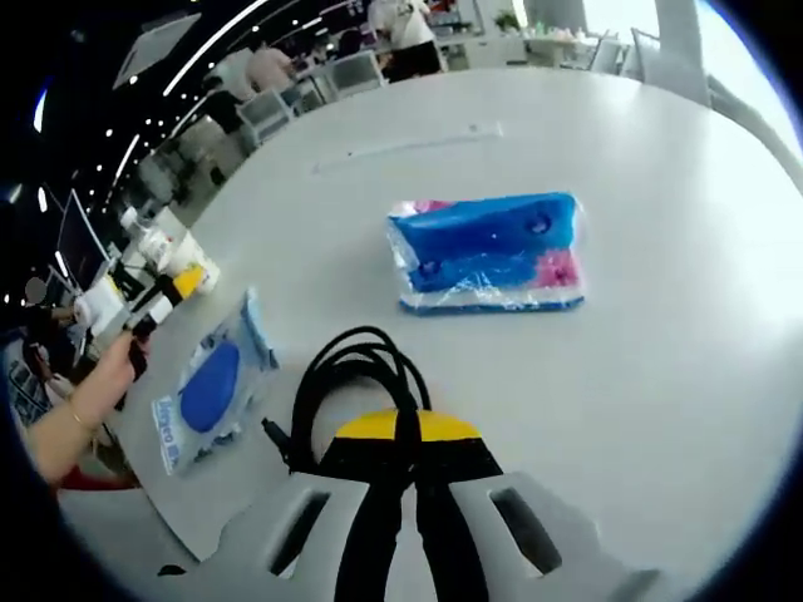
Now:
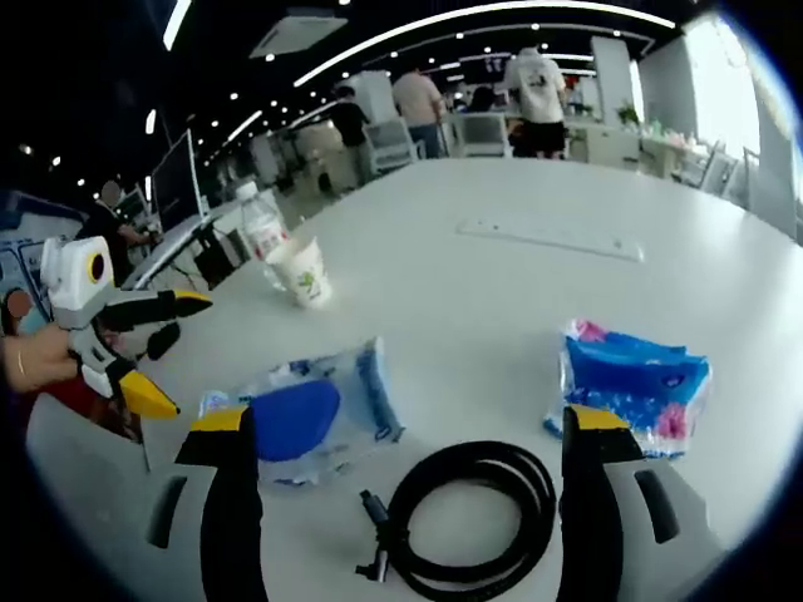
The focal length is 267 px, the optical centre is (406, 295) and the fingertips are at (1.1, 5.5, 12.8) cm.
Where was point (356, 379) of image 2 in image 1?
[244, 328]
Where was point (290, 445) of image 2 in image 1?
[213, 410]
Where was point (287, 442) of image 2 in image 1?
[211, 408]
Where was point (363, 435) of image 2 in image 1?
[254, 372]
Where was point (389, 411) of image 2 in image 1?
[261, 341]
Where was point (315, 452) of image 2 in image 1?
[231, 405]
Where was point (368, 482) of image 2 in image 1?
[270, 410]
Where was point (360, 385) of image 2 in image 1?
[246, 332]
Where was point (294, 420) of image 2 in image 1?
[212, 387]
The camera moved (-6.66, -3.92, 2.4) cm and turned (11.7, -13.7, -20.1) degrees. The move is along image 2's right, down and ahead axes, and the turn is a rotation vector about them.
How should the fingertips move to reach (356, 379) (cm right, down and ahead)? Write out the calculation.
In image 1: (244, 328)
Lens distortion: too large to triangulate
Depth ≈ 21.8 cm
Right of the camera ≈ -4.3 cm
Down from the camera ≈ 7.2 cm
Offset = (right, down, depth) − fingertips = (-4.3, 7.2, 21.8) − (1.1, 5.5, 12.8) = (-5.4, 1.7, 9.0) cm
Would closing now pinch that exact spot? no
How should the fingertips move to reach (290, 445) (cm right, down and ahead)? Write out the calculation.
In image 1: (213, 410)
Lens distortion: too large to triangulate
Depth ≈ 17.3 cm
Right of the camera ≈ -9.3 cm
Down from the camera ≈ 12.0 cm
Offset = (right, down, depth) − fingertips = (-9.3, 12.0, 17.3) − (1.1, 5.5, 12.8) = (-10.4, 6.5, 4.5) cm
Would closing now pinch that exact spot? no
